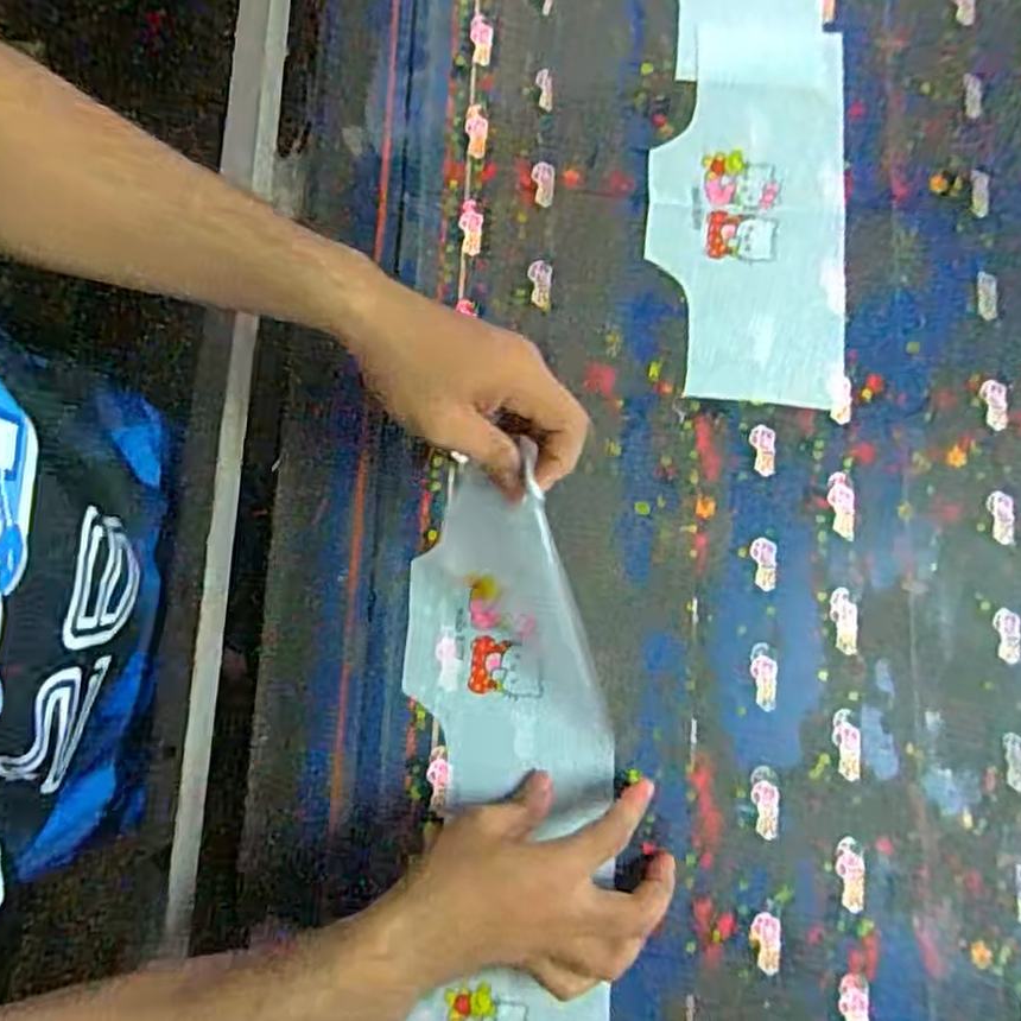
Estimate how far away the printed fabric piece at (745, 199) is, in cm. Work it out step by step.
Edge pixels: (775, 34), (775, 406)
Real size ≈ 26.1 cm
Size in pixels = 406 - 34 = 372 px
Focal length ≈ 800 px
Distance from the camera = focal length · real size / size in pixels = 800 · 26.1 / 372 = 56.1 cm
